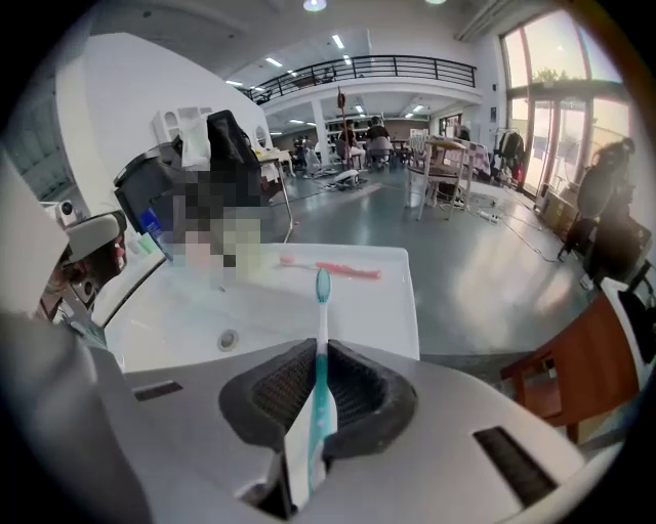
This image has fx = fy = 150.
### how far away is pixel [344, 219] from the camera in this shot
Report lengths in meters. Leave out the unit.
1.46

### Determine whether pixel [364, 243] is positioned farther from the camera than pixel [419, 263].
Yes.

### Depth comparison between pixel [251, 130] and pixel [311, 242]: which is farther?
pixel [251, 130]

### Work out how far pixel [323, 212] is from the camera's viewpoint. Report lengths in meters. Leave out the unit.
1.67

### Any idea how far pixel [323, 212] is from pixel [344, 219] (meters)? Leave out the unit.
0.33

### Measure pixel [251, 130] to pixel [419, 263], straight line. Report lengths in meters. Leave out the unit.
4.24

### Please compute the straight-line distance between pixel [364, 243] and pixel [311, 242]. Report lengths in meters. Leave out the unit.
0.42

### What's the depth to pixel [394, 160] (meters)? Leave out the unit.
3.14

